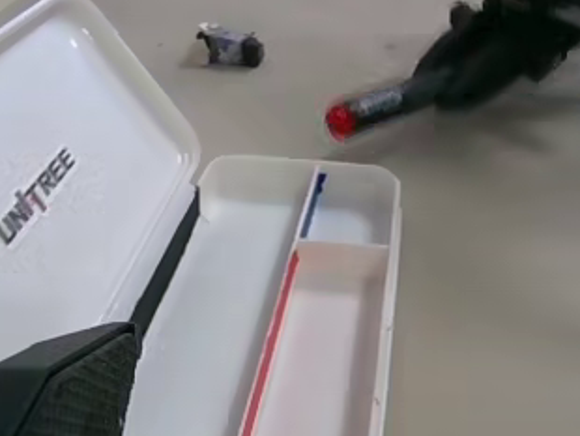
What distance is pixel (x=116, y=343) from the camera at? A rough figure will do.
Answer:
4 in
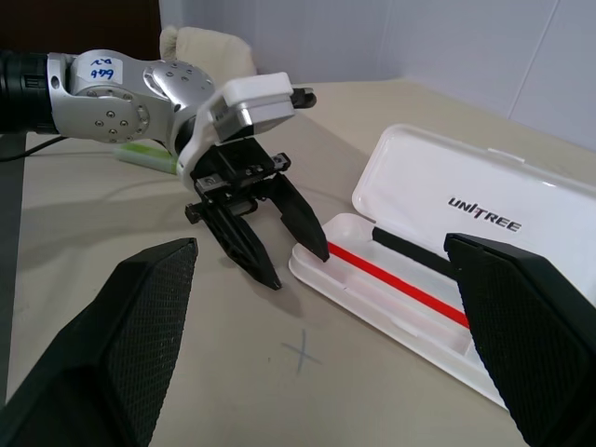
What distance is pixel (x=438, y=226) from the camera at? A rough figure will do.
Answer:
12 in
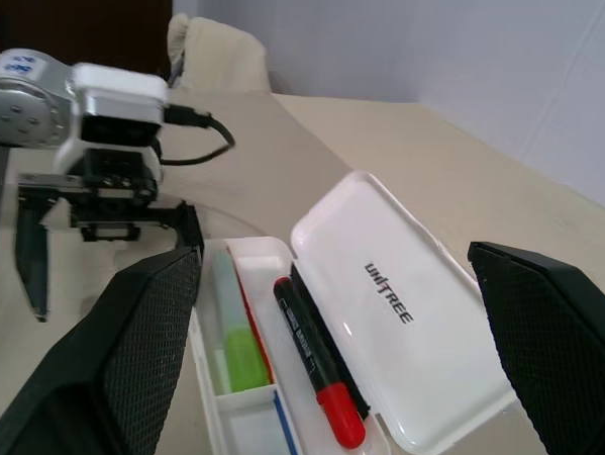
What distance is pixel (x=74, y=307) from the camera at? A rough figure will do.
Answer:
10 in
